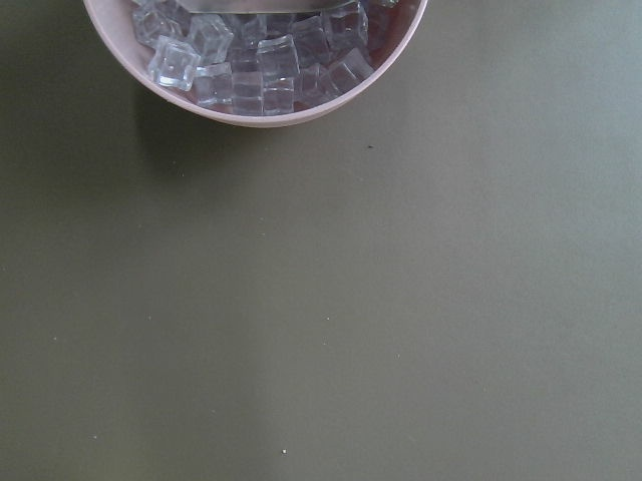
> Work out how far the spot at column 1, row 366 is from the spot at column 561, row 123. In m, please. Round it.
0.46 metres
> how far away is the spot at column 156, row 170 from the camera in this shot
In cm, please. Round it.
35 centimetres
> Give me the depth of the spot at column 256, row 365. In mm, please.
345 millimetres
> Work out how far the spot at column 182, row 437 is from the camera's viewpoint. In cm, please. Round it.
34 centimetres
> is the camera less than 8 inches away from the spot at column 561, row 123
no
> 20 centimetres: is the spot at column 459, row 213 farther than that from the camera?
yes
